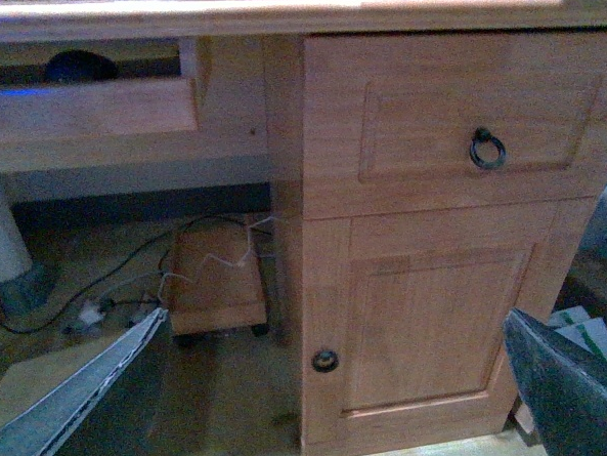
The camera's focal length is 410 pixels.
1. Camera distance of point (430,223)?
51.6 cm.
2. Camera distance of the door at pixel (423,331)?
62.7 cm.
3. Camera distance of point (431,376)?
68.8 cm.
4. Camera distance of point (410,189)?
48.1 cm.
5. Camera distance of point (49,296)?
124.0 cm.
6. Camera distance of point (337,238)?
50.4 cm.
